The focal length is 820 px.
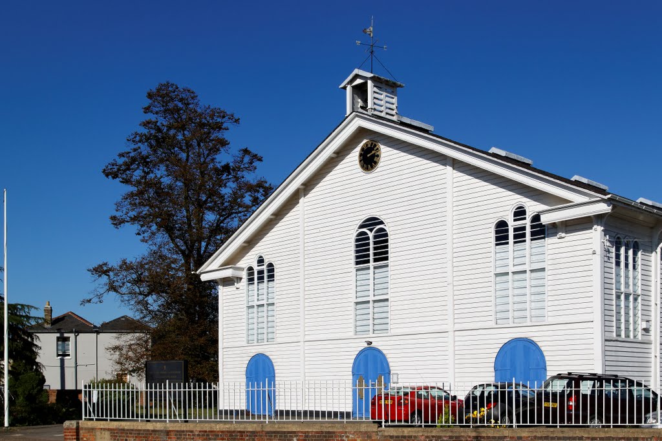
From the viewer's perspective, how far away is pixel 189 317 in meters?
44.3

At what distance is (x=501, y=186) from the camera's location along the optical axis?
24.7 metres

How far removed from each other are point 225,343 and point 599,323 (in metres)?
16.2

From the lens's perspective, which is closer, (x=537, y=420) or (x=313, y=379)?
(x=537, y=420)

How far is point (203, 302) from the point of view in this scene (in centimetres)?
4438

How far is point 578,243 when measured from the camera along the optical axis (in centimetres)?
2275

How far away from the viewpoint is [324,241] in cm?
2947

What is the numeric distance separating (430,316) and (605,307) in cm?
560

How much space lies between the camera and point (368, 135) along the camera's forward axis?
94.1 feet

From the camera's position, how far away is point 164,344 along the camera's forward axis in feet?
143

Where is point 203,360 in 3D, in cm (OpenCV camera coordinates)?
(-678, 749, 4400)

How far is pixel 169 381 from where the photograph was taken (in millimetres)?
22625

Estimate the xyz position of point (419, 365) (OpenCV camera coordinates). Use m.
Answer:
(2.78, 4.55, 25.94)

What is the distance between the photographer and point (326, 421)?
740 inches

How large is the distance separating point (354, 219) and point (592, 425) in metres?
13.5

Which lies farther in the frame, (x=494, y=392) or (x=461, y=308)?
(x=461, y=308)

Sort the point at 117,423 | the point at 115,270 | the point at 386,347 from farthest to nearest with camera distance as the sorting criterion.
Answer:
1. the point at 115,270
2. the point at 386,347
3. the point at 117,423

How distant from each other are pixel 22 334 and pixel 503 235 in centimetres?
2373

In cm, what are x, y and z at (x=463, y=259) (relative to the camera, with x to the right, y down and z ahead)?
(405, 121, 2527)

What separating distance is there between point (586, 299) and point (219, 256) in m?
15.5

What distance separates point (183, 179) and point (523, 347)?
85.6ft

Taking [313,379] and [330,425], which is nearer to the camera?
[330,425]

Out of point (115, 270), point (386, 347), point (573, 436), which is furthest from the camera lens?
point (115, 270)
